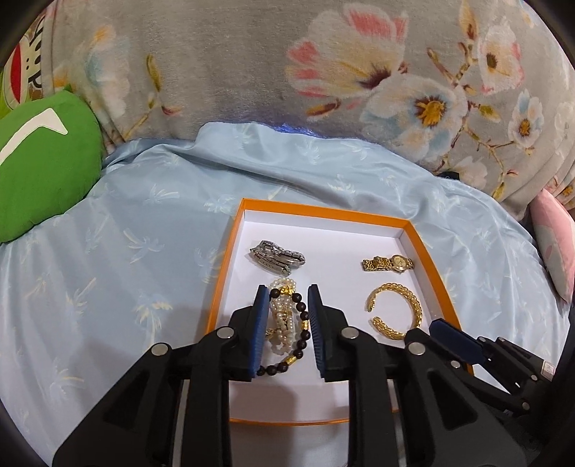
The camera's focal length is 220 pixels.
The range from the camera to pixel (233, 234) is 19.3 cm.
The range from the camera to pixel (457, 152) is 35.3 cm.
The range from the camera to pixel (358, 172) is 30.3 cm.
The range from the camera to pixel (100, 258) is 16.7 cm.
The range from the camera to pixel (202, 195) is 26.8 cm.
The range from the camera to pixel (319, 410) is 11.4 cm.
